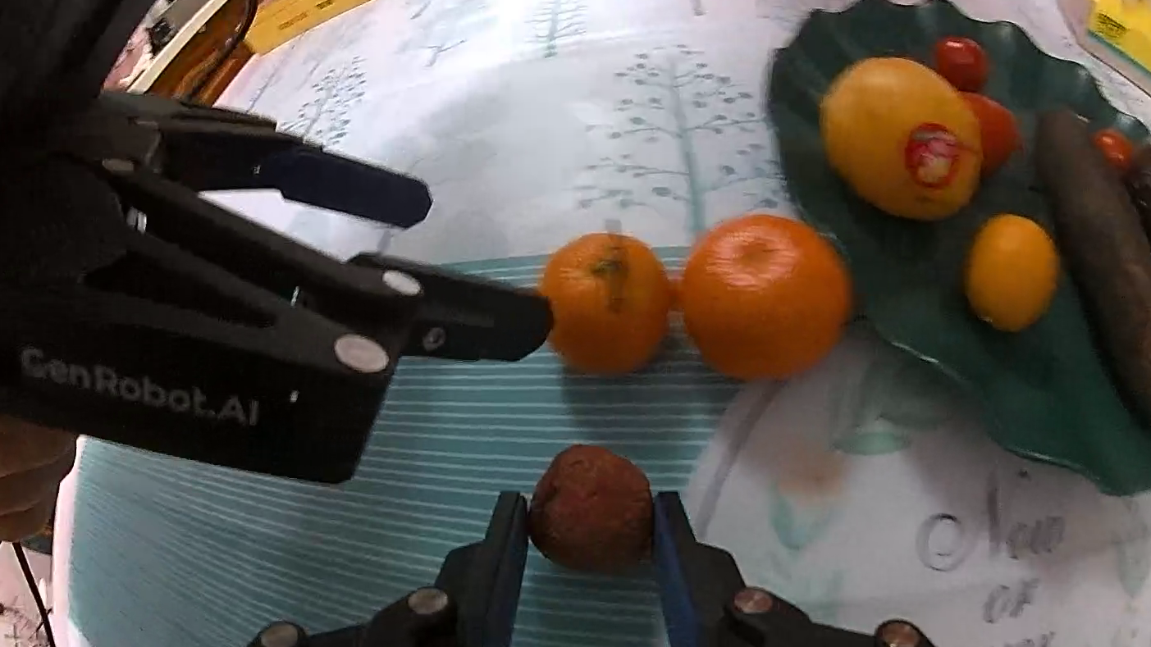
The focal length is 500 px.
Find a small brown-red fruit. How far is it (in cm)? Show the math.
Position in the image: (590, 508)
Edges: (587, 572), (596, 446)
Apparent size = sqrt((596 - 587)**2 + (572 - 446)**2) = 126 px
True size ~ 3.0 cm
Distance = focal length * true size / apparent size = 500 * 3.0 / 126 = 11.9 cm
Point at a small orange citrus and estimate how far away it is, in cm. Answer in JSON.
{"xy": [1007, 269], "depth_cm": 10.5}
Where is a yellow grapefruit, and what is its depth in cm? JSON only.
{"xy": [898, 135], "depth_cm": 11.1}
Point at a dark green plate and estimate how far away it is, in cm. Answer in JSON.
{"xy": [847, 49], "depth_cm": 16.2}
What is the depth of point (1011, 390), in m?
0.104
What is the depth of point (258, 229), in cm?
6.7
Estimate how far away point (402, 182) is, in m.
0.151
